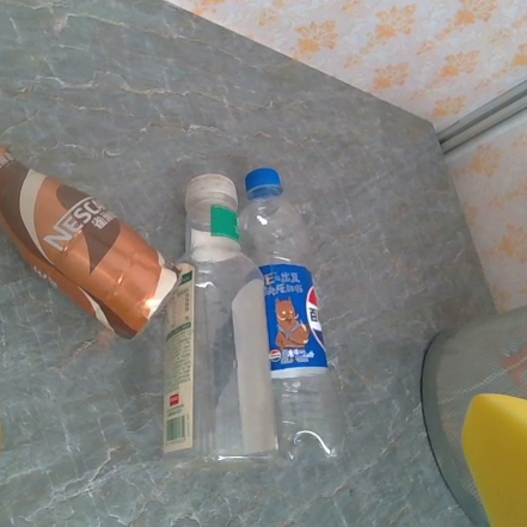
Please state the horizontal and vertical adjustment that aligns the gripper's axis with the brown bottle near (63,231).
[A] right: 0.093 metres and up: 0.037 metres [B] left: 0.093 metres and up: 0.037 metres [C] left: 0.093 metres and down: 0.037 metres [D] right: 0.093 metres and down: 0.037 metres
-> [C]
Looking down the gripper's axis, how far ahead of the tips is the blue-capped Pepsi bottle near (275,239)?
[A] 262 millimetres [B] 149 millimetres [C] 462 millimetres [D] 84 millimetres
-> [A]
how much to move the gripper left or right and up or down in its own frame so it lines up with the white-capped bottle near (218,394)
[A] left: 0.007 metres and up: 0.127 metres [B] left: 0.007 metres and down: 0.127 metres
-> [B]
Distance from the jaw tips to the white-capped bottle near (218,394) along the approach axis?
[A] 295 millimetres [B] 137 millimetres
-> [B]
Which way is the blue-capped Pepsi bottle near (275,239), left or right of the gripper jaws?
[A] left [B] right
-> [B]
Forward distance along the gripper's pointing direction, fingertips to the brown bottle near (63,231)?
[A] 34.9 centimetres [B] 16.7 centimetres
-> [B]
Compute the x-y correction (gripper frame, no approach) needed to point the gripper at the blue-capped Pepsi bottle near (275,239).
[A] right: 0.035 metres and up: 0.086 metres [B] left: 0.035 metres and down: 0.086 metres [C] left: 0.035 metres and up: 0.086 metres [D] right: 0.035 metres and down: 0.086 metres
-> [D]
